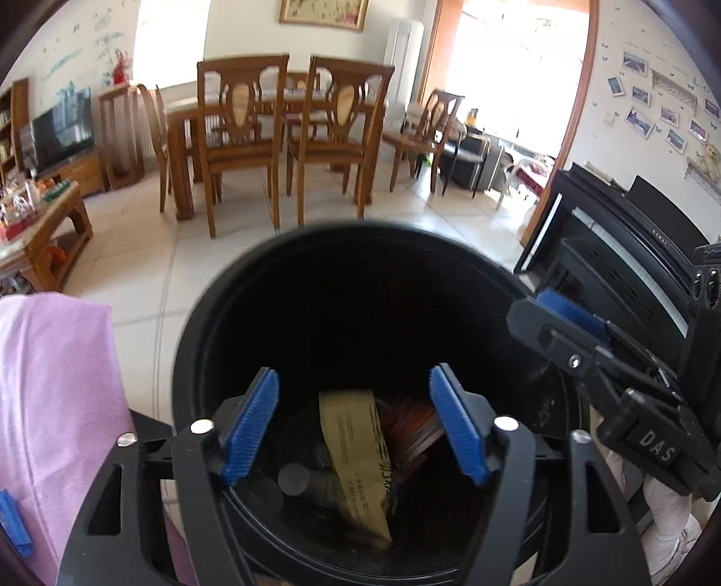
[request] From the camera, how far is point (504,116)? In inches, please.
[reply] About 117.1 inches.
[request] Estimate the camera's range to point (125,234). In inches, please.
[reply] About 55.0 inches.
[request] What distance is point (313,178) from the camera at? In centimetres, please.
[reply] About 223.0 centimetres.
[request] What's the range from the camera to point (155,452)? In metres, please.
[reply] About 0.061 metres.
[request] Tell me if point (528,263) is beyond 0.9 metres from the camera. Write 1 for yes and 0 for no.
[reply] 1
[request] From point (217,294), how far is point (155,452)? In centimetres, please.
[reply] About 12.1 centimetres.
